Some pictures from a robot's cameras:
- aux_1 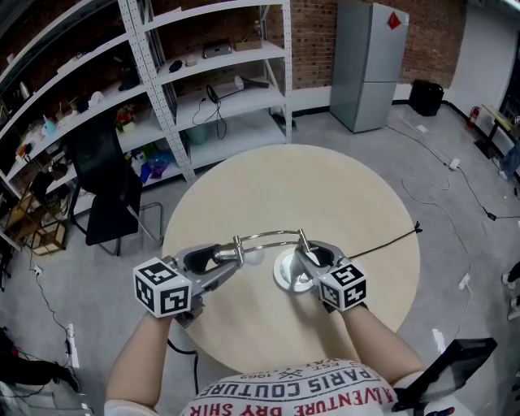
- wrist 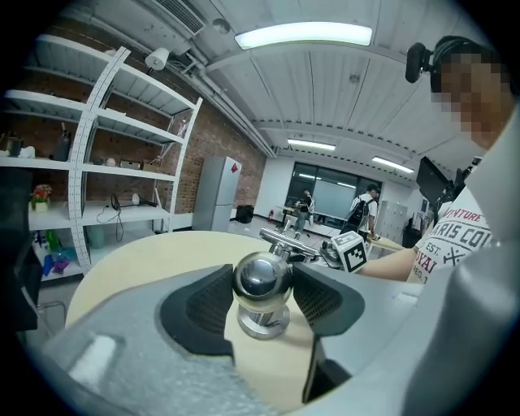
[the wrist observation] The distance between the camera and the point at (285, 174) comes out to 4.61 metres.
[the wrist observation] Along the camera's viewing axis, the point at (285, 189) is 4.62 metres out.
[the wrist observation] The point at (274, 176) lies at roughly 4.73 metres from the camera.
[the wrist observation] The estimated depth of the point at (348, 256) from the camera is 0.21 metres.
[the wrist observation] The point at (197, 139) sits 1.85 metres from the camera.
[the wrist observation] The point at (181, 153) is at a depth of 1.11 metres.
